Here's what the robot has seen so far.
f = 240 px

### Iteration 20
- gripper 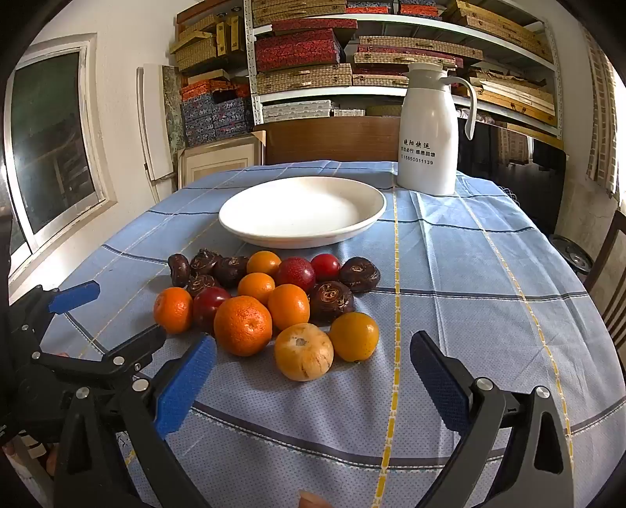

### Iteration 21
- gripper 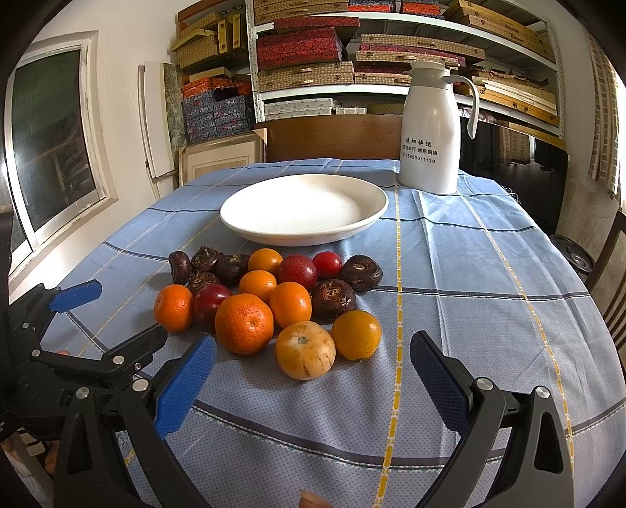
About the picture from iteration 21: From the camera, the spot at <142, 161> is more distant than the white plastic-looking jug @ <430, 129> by 71.6 cm.
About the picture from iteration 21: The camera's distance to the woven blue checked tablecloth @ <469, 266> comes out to 25.0 cm.
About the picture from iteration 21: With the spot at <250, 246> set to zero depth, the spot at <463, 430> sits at -26.2 cm.
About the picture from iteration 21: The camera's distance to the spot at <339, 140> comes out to 116.4 cm.
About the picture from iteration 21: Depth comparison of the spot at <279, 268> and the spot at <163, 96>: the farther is the spot at <163, 96>.
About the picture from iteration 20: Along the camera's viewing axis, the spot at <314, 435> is 12.4 cm out.
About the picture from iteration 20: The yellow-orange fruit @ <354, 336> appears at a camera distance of 16.1 cm.
